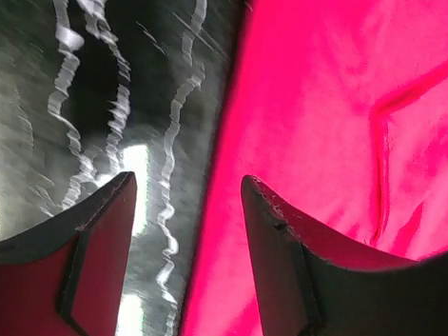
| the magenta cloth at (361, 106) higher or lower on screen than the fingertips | higher |
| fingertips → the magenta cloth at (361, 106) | 11 cm |
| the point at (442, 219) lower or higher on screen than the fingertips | lower |
